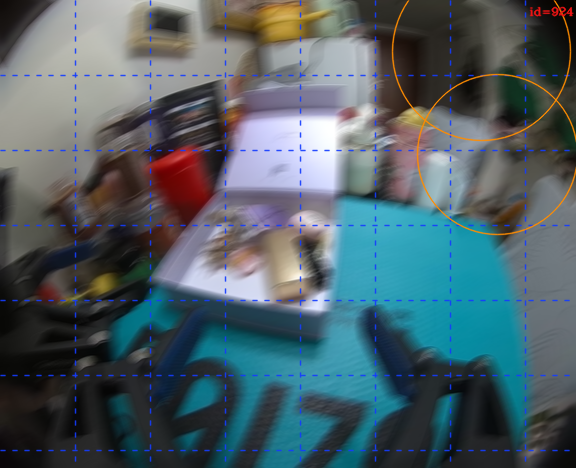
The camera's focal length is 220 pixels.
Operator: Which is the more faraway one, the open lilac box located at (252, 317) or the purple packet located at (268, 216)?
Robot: the purple packet
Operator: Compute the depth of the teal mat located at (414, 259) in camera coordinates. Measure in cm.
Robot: 30.7 cm
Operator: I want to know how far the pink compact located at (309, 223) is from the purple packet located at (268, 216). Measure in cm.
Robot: 7.0 cm
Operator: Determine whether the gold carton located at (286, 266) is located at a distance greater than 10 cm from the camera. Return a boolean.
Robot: true
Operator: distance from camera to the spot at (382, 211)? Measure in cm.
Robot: 39.1 cm
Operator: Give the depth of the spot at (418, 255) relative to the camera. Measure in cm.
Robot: 31.0 cm
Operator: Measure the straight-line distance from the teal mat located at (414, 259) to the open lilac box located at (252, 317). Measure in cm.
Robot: 25.8 cm
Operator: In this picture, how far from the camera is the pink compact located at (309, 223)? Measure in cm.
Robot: 31.3 cm
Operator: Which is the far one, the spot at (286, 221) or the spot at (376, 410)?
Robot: the spot at (286, 221)
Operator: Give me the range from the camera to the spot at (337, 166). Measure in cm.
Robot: 36.6 cm
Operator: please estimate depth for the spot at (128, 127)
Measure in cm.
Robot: 29.6 cm
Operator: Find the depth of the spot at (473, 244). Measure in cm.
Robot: 30.4 cm
